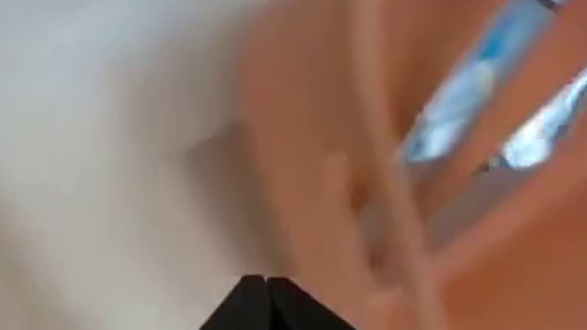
> I want to know how far pixel (203, 267) is from the camera. Report lengths in centimetres. Digits only.
17.6
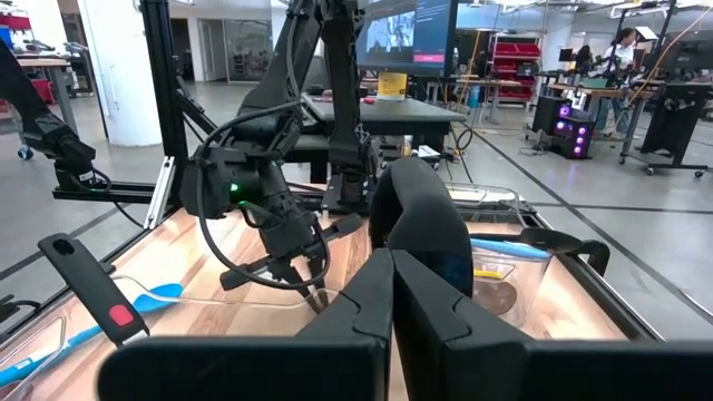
> I want to know how far pixel (392, 68) is from the camera. Report lengths in centimetres. Digits only.
115.1
